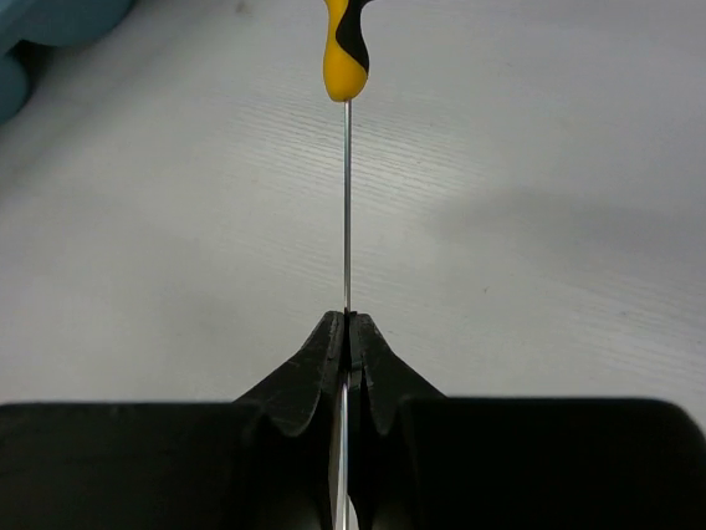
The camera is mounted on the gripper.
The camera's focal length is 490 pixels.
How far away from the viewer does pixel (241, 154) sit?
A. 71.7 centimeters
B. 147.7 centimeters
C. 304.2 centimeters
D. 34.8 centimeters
D
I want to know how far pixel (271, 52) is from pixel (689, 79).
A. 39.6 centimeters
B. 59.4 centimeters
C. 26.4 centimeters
C
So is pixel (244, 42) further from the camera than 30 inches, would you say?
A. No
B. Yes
A
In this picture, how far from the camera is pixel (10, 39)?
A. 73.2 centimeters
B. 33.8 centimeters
B
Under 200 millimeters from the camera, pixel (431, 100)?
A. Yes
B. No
B
